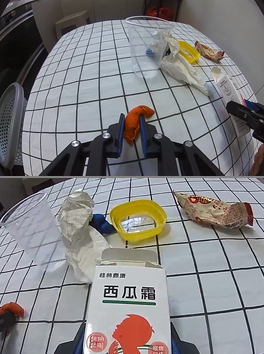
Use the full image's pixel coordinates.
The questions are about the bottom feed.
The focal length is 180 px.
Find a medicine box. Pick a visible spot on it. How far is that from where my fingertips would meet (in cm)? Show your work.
Where the fingertips would meet: pixel (127, 336), depth ≈ 12.9 cm
Medicine box: pixel (126, 344), depth ≈ 9.5 cm
Forward = object depth − fingertip depth = 9.5 − 12.9 = -3.4 cm
Right of the fingertips ≈ -0.1 cm
Down from the fingertips ≈ -0.5 cm
Total distance = √(forward² + right² + down²) = √((-3.4)² + (-0.1)² + (-0.5)²) = 3.4 cm
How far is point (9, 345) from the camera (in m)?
0.177
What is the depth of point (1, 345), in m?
0.180
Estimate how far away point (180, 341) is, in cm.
9.7
